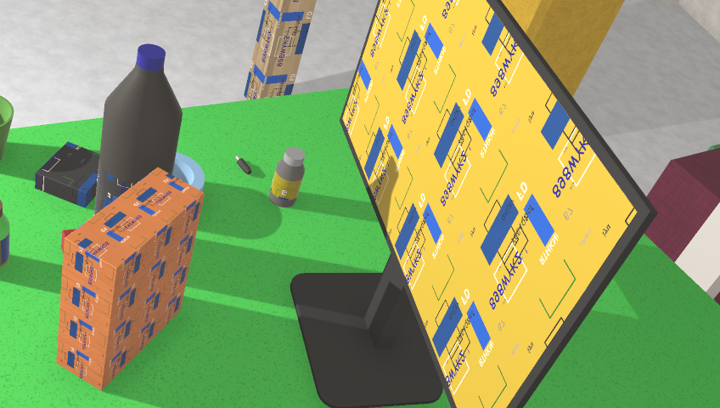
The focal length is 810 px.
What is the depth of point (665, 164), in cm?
342.6
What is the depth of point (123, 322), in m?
0.874
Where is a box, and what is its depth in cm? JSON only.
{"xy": [126, 275], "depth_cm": 81.7}
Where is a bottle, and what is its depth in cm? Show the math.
Location: (288, 178)
Opposite edges: (275, 173), (301, 180)
Size in the image = √((301 - 275)² + (180 - 173)²) = 27 px
Actual size ≈ 4.0 cm
Distance from the camera = focal length × actual size / size in the image = 810 × 4.0 / 27 = 120.0 cm
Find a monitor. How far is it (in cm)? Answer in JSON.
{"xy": [466, 216], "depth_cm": 82.5}
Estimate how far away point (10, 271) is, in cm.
100.3
